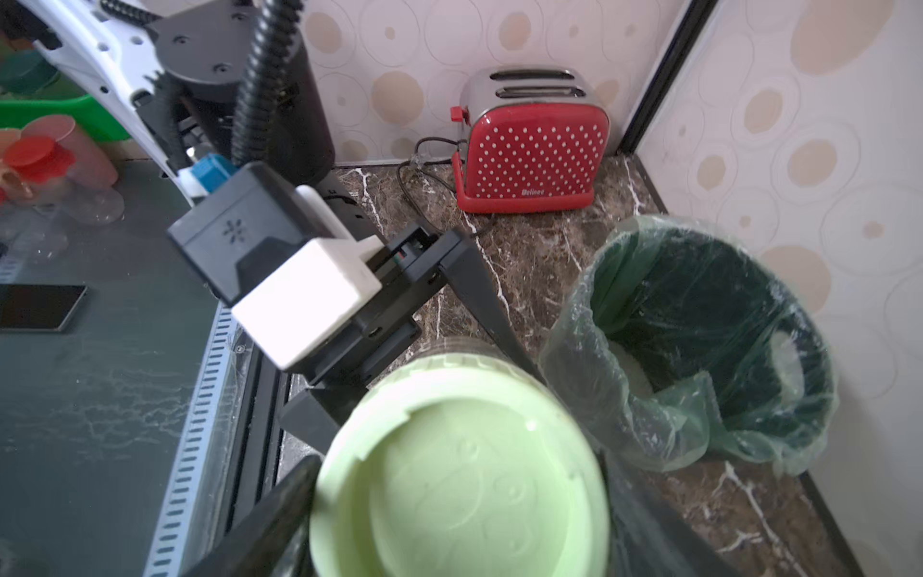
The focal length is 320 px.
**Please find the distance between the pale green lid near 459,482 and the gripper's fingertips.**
6 mm

